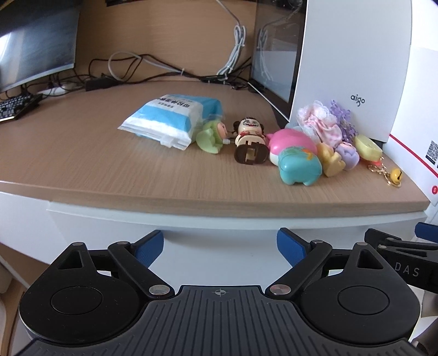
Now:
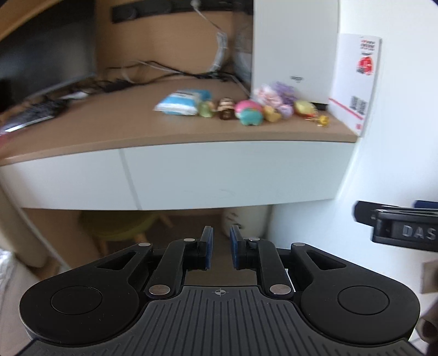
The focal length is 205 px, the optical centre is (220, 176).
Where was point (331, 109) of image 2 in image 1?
[390, 151]
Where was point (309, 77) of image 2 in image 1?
[370, 101]
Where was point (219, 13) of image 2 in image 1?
[240, 2]
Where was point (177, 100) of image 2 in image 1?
[157, 114]
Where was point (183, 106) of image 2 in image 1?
[166, 129]
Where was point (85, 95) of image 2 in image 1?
[63, 91]
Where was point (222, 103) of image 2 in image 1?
[243, 128]
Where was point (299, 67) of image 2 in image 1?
[363, 83]
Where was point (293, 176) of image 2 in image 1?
hidden
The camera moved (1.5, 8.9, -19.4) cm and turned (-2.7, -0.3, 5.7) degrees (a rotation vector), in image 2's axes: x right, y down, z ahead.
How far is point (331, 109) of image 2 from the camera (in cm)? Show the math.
In image 1: (390, 151)
Lens distortion: too large to triangulate
Estimated depth ≈ 46.7 cm
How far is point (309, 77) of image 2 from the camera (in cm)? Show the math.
In image 1: (370, 101)
Lens distortion: too large to triangulate
Estimated depth ≈ 43.7 cm
